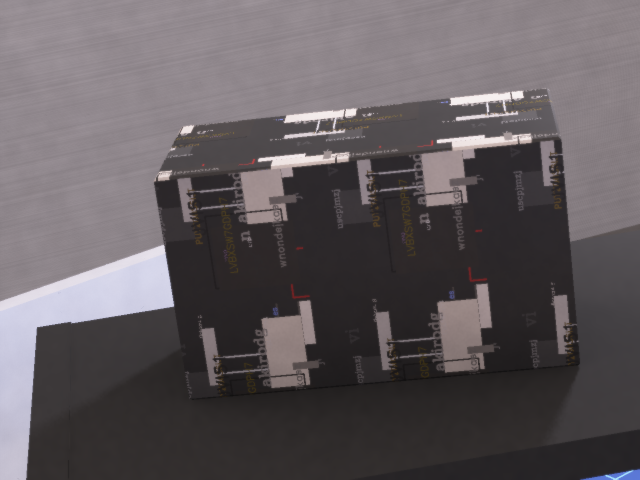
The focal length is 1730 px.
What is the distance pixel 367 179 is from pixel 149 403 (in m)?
0.104

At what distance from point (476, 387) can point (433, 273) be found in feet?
0.125

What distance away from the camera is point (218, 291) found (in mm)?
542

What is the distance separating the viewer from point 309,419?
531mm

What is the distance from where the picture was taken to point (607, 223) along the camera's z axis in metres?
4.039

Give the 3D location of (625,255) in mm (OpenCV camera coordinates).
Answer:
(111, 6, 631)

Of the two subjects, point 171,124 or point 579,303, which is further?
point 171,124

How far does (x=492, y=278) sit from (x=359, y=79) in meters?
3.198

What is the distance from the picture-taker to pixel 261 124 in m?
0.577

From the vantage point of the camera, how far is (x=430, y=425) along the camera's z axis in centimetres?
51.6

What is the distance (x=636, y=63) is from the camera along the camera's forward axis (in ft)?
12.974

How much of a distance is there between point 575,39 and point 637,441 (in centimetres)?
345.4

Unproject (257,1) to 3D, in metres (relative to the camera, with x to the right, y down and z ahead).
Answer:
(-0.130, -0.494, 3.583)

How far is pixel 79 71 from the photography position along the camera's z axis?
3.484 meters

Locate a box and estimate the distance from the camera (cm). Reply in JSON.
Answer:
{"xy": [370, 245], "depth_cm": 53.4}

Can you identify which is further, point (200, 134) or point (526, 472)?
point (200, 134)

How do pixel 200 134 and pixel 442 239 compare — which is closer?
pixel 442 239

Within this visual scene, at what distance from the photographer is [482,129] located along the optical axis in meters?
0.537
